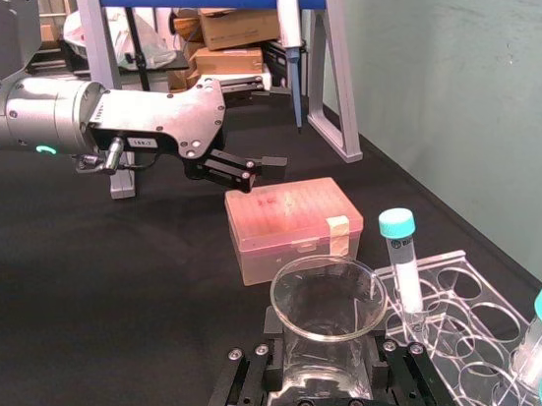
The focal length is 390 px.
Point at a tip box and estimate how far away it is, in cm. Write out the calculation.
Pixel: (293, 228)
Edge pixels: (232, 240), (360, 213)
Apparent size = √((360 − 232)² + (240 − 213)²) = 131 px
Actual size ≈ 12.0 cm
Depth = focal length × actual size / apparent size = 390 × 12.0 / 131 = 35.7 cm
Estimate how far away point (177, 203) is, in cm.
45.3
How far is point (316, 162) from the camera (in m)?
0.56
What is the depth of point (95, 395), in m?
0.26
